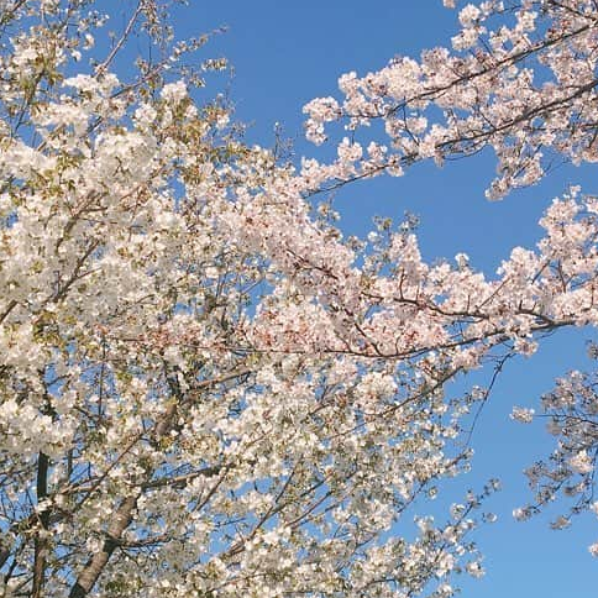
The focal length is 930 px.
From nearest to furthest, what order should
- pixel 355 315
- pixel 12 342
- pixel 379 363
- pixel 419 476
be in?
pixel 12 342 < pixel 355 315 < pixel 379 363 < pixel 419 476

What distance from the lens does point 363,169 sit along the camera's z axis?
694cm

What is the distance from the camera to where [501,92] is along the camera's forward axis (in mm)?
7107

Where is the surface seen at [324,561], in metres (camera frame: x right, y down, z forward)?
(0.22, 2.26, 7.94)

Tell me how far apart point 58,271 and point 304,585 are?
138 inches

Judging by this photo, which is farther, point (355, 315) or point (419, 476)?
point (419, 476)

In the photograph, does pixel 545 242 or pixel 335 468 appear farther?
pixel 335 468

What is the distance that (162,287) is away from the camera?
8.84 m

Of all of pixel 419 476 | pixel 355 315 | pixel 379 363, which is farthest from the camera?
pixel 419 476

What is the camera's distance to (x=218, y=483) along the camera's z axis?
7.39m

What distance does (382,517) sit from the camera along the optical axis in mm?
8985

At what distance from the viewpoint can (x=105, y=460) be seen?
7.02 meters

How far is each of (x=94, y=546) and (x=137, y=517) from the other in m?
0.39

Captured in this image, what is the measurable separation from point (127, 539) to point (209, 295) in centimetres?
281

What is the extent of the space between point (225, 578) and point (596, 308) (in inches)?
135

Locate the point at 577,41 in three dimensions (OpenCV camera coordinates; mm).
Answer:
(2119, -1963, 6902)

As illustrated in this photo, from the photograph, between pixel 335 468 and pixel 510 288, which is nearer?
pixel 510 288

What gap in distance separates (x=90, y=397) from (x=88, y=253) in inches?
113

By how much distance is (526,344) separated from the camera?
589 centimetres

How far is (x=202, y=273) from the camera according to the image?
9.63m

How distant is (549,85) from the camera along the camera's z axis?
708cm

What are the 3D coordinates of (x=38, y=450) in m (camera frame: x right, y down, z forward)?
(-1.51, 0.89, 5.61)

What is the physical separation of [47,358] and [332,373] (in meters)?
4.06
